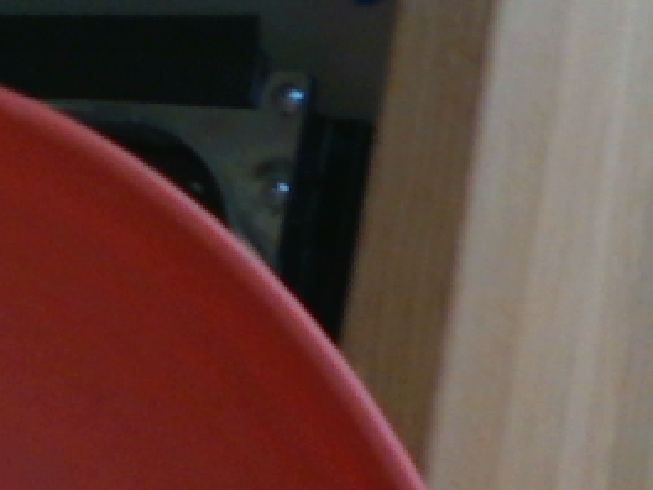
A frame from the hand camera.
| the spot at column 409, row 184 observed depth | 35.8 cm |
| closest to lens, the spot at column 629, row 261 or the spot at column 550, row 201 | The spot at column 550, row 201 |
| the spot at column 317, row 92 depth estimate | 41.7 cm |
| depth of the spot at column 463, row 149 | 35.5 cm |
| the spot at column 238, row 149 distance from lens | 41.1 cm |
| distance between the spot at column 317, row 92 and the spot at column 409, row 184 | 6.8 cm |
| Euclidean distance the spot at column 629, row 261 to the spot at column 513, row 196 | 10.9 cm |
